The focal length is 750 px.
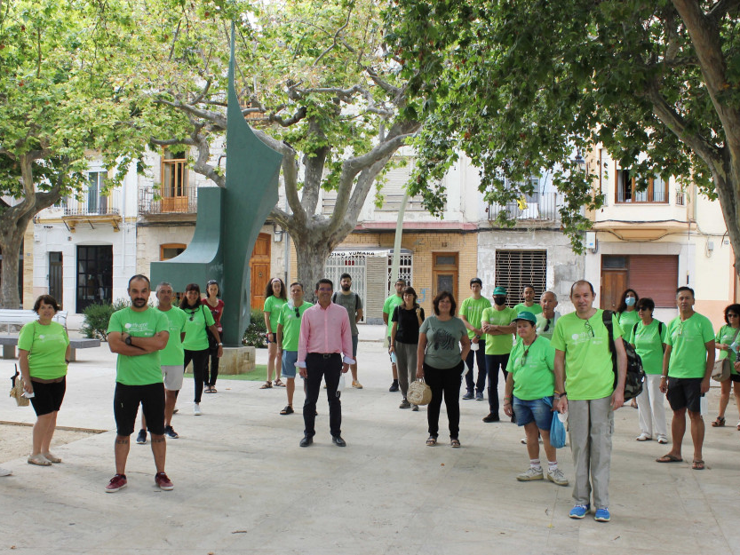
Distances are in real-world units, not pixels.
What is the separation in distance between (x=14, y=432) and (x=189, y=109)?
9071 mm

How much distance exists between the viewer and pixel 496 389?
9.06 metres

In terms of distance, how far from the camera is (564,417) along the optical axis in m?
5.65

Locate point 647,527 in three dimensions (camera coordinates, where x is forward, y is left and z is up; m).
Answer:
(5.08, -1.87, -1.69)

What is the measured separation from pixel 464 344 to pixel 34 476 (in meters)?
4.10

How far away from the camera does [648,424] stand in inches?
317

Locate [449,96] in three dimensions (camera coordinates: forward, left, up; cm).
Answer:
(1091, -116, 262)

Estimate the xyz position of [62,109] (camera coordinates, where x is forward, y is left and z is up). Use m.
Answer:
(15.98, 6.49, 3.55)

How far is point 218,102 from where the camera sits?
16399 mm

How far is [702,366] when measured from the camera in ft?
22.3

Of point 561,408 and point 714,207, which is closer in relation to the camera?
point 561,408

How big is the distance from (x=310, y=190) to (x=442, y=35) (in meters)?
8.30

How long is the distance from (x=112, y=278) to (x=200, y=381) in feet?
72.8

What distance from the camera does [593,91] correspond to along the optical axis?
10190 mm

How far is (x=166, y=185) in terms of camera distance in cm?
2874

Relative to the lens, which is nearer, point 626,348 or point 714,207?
point 626,348

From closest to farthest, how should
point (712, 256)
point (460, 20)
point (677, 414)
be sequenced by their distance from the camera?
1. point (677, 414)
2. point (460, 20)
3. point (712, 256)

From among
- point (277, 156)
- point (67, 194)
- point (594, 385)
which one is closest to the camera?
point (594, 385)

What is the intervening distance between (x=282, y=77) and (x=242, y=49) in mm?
1296

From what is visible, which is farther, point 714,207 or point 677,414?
point 714,207

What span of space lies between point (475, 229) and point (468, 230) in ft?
0.83

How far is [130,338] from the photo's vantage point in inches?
224

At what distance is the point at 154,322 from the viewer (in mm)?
5832
